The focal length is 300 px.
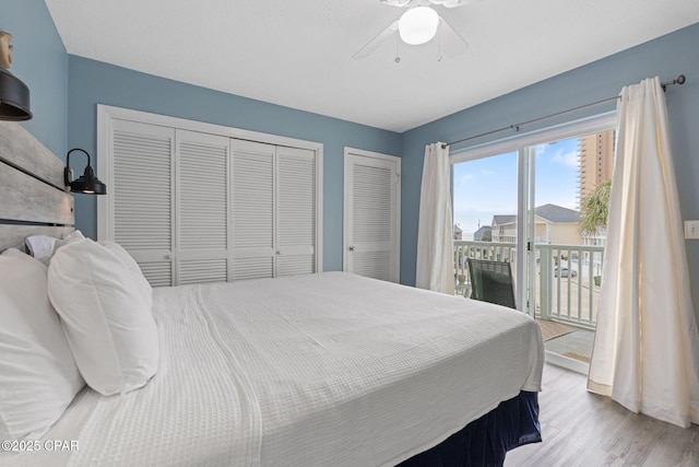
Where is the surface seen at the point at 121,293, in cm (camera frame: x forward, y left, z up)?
(90, 69, -18)

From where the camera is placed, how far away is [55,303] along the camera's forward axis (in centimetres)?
82

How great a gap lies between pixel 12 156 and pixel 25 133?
215mm

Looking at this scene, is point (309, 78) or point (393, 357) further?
point (309, 78)

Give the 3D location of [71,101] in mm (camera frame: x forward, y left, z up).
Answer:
(2307, 2154, 1024)

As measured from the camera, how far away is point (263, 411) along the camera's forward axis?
80 cm

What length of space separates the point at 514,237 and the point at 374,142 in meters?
2.06

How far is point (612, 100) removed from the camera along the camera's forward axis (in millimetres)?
2223

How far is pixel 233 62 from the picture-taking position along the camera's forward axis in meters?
2.40

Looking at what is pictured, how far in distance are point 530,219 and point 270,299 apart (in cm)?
253

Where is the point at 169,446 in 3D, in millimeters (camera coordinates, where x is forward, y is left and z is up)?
(658, 397, -471)

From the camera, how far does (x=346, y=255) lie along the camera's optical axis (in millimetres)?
3715

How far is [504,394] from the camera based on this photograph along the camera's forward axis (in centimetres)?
144

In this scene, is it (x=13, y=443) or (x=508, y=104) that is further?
(x=508, y=104)

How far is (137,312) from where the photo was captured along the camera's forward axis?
3.13 feet

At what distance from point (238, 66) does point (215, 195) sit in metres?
1.16

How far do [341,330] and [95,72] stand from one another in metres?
2.81

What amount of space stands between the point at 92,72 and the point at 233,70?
107 cm

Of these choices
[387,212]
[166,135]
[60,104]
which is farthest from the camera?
[387,212]

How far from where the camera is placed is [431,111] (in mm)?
3389

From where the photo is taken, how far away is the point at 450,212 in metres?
3.49

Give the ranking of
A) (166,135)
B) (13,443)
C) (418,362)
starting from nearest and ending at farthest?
1. (13,443)
2. (418,362)
3. (166,135)

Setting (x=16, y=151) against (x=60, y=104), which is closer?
(x=16, y=151)
